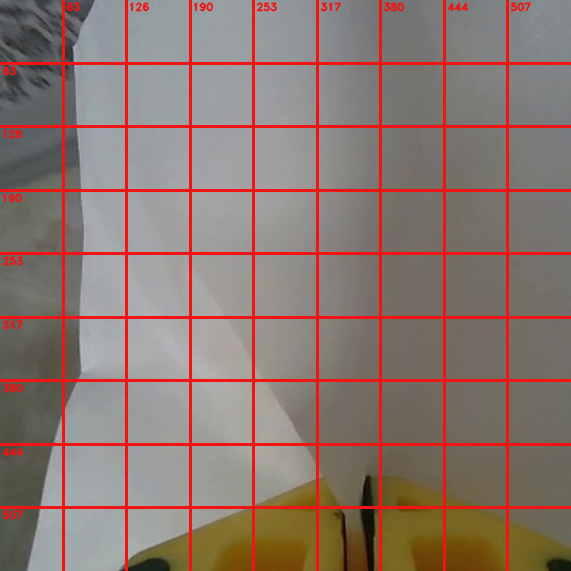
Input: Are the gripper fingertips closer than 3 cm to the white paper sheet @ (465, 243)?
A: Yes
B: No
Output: B
